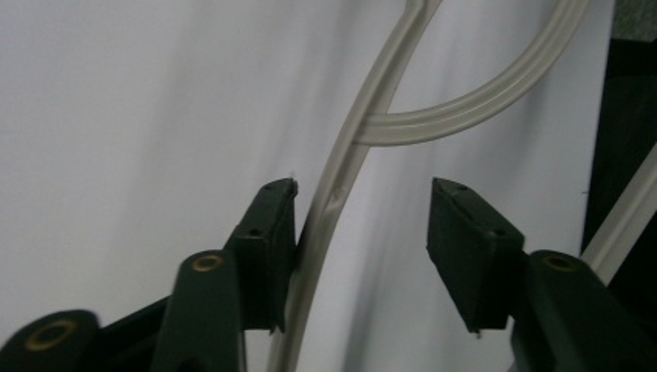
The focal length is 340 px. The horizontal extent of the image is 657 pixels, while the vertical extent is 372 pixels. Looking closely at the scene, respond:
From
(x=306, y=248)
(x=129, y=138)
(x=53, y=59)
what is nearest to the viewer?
(x=306, y=248)

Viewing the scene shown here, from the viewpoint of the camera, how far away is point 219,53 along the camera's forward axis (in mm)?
221

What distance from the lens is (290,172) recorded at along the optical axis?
199mm

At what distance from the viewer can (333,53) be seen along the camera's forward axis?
21.0 cm

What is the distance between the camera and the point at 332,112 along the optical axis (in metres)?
0.203

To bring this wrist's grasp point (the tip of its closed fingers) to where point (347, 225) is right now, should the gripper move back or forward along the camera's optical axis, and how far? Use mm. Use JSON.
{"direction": "forward", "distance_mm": 76}

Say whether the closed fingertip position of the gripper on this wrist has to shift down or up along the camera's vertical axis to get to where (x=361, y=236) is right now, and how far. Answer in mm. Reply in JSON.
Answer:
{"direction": "down", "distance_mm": 20}

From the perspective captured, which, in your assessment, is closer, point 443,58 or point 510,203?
point 510,203

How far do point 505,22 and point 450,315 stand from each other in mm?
169

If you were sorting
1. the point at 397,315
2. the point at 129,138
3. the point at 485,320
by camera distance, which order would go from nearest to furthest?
the point at 485,320, the point at 397,315, the point at 129,138

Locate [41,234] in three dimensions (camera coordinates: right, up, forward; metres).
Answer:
(-0.186, -0.032, 0.216)

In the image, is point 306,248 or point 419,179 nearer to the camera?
point 306,248

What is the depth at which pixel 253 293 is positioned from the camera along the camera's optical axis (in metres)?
0.074

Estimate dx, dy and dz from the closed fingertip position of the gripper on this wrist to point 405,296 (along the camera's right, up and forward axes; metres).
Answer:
(0.031, -0.051, 0.064)

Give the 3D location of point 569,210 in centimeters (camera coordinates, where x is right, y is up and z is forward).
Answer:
(12.4, -1.2, 17.3)

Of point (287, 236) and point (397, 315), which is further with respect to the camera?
point (397, 315)

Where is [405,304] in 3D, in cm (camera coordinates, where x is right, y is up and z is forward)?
(4.0, -6.2, 17.7)

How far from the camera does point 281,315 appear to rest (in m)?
0.081

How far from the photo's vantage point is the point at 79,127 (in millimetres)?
226

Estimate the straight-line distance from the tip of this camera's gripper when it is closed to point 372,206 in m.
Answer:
0.077

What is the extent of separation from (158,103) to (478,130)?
0.655 feet

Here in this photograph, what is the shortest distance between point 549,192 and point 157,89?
24.5 cm

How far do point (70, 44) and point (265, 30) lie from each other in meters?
0.146

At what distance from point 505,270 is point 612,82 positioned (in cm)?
28.2

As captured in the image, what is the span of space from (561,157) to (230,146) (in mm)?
188

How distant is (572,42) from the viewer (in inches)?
7.35

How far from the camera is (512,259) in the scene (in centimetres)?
7.2
